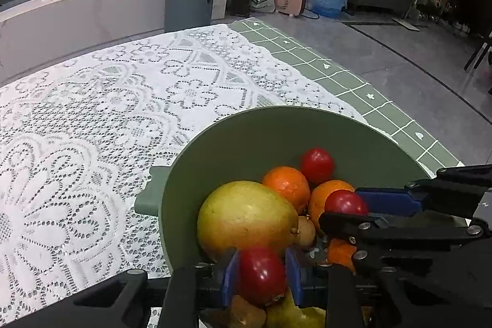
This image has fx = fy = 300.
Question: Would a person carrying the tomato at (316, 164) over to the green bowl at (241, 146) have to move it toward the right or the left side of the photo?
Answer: left

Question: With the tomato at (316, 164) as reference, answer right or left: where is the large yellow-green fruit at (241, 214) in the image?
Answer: left

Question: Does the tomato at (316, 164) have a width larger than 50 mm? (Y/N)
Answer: N

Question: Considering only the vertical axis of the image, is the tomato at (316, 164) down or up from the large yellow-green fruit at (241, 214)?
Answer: up

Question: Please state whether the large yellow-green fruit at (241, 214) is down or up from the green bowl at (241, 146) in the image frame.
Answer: down

